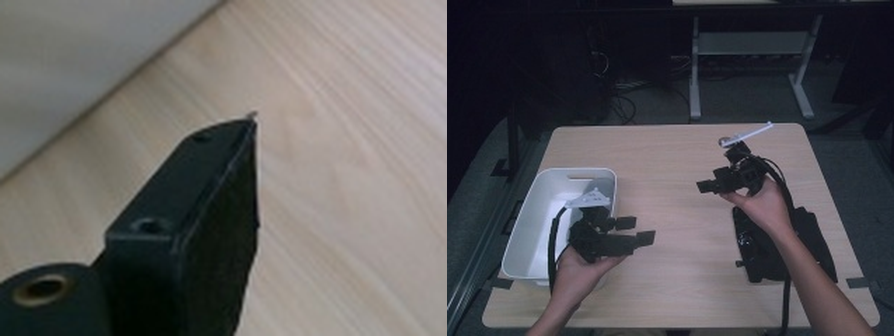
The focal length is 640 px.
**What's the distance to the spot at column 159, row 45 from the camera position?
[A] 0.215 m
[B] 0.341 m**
B

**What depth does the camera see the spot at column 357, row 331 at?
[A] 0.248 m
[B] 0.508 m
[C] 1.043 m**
A

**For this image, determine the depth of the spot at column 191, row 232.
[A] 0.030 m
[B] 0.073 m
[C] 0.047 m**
B

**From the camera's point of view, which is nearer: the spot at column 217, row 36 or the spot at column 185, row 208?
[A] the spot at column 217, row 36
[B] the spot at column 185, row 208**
B

